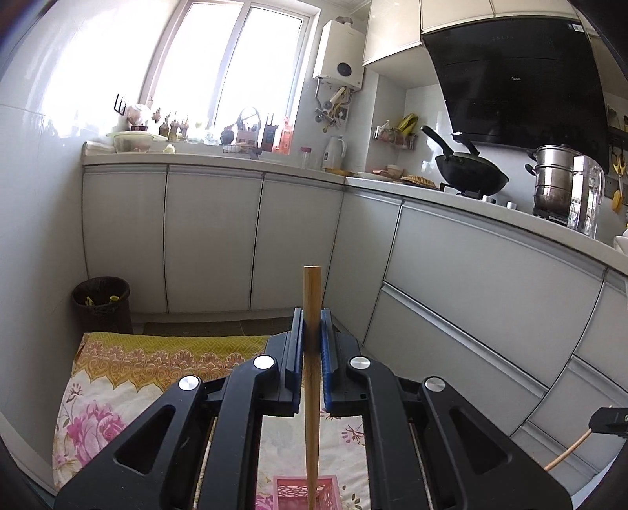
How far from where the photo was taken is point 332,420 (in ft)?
1.293

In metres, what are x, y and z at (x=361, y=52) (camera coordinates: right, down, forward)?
(0.339, -1.456, 1.241)

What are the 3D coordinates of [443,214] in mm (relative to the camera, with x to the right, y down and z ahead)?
(404, -133, 674)

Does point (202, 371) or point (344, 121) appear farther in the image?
point (344, 121)

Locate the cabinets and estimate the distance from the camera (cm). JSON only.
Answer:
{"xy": [212, 243], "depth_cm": 95.5}

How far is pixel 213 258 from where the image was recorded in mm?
978

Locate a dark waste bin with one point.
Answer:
[101, 304]

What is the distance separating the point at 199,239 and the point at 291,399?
98.0cm

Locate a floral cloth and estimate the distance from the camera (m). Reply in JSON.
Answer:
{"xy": [130, 377], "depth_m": 0.344}

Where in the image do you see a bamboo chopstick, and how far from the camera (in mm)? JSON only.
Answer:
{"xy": [312, 353], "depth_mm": 106}

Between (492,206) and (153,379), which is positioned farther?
(492,206)

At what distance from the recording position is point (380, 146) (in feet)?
4.612

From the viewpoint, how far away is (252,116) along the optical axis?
135.2 cm

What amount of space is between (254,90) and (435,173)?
4.300 ft

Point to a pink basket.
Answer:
(302,494)

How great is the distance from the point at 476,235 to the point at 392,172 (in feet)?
3.221

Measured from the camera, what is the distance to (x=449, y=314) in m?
0.644

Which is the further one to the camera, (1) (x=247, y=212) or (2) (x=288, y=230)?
(2) (x=288, y=230)

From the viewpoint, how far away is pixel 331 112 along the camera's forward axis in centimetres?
146.9

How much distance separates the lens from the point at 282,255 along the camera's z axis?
1.125m

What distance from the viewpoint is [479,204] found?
535 mm

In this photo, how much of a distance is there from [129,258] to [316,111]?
1438 millimetres
